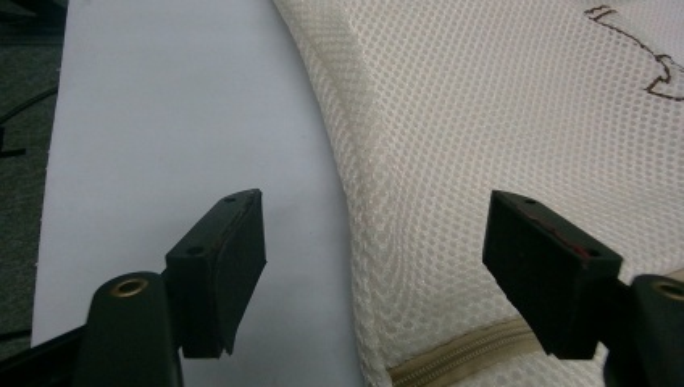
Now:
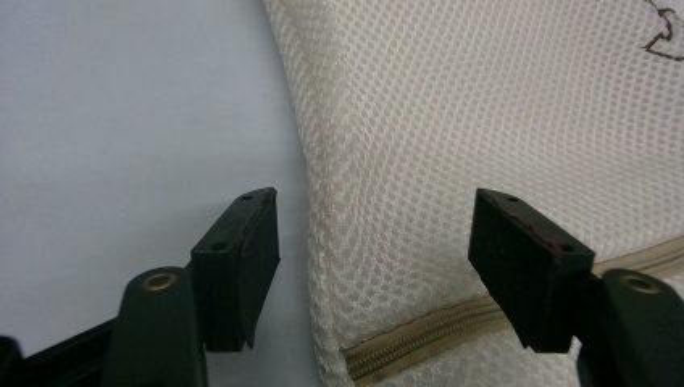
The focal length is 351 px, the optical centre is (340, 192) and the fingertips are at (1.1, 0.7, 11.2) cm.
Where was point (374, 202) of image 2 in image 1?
[408, 232]
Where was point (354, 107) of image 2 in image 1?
[386, 147]
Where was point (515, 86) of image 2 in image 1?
[529, 125]
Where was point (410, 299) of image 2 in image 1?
[447, 321]
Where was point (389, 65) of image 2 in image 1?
[415, 109]
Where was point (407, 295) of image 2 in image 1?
[444, 318]
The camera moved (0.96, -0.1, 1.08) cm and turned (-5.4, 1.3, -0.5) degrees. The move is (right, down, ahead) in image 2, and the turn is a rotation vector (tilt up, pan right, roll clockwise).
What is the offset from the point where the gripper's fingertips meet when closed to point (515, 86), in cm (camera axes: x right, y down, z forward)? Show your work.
Same point in image 1: (529, 125)
Lens distortion: small
Corrected for the turn = (529, 125) rotated by (5.4, -1.3, 0.5) degrees = (524, 93)
Shift in x = 524 - 515 = 9 px, too small to triangulate
Depth by eye ≈ 17.0 cm
Right of the camera = (x - centre x) * depth / focal length = (515 - 340) * 17.0 / 351 = 8.5 cm
Down from the camera = (y - centre y) * depth / focal length = (86 - 192) * 17.0 / 351 = -5.1 cm
Offset = (right, down, depth) - fingertips = (8.5, -5.1, 17.0) - (1.1, 0.7, 11.2) = (7.4, -5.8, 5.8) cm
Between the fingers? no
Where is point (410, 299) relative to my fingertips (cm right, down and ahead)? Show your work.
Same point in image 1: (447, 321)
Lens distortion: small
Corrected for the turn = (447, 321) rotated by (5.4, -1.3, 0.5) degrees = (434, 285)
Shift in x = 434 - 410 = 24 px
Pixels from centre = 434 - 340 = 94 px
Depth = (focal length * move right - pixels from centre * move ahead) / shift = (351 * 0.96 - 94 * 1.08) / 24 = (336.96 - 101.52) / 24 = 235.44 / 24 = 9.8 cm
Right of the camera = (x - centre x) * depth / focal length = (410 - 340) * 9.8 / 351 = 2.0 cm
Down from the camera = (y - centre y) * depth / focal length = (299 - 192) * 9.8 / 351 = 3.0 cm
Offset = (right, down, depth) - fingertips = (2.0, 3.0, 9.8) - (1.1, 0.7, 11.2) = (0.9, 2.3, -1.4) cm
Between the fingers? maybe
